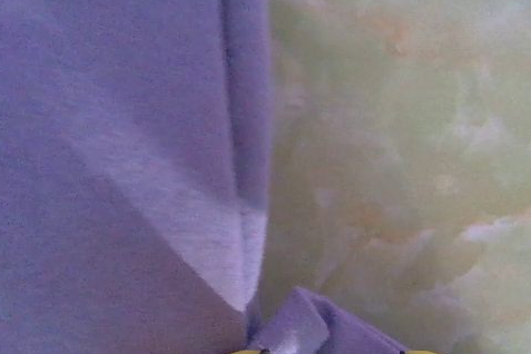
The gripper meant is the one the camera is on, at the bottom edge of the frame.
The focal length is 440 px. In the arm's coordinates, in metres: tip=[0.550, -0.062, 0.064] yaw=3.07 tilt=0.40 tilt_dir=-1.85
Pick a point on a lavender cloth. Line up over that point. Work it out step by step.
Lavender cloth: pixel (317, 330)
Going straight down, the gripper lands at: (329, 324)
Error right in the picture ~ -0.003 m
Error up in the picture ~ 0.000 m
Picture right, in the arm's axes = (cos(yaw), sin(yaw)) = (cos(3.07), sin(3.07)) = (-0.997, 0.072)
Picture up, in the arm's axes = (-sin(yaw), cos(yaw)) = (-0.072, -0.997)
Move = error right * picture right + error up * picture up = -0.003 * (-0.997, 0.072) + 0.000 * (-0.072, -0.997) = (0.003, 0.000) m
New position = tip + move = (0.550, -0.062) + (0.003, 0.000) = (0.553, -0.062) m
Distance to move = sqrt(0.003**2 + 0.000**2) = 0.003 m
Lined up before moving (within 0.02 m)? 0.003 < 0.02, so yes
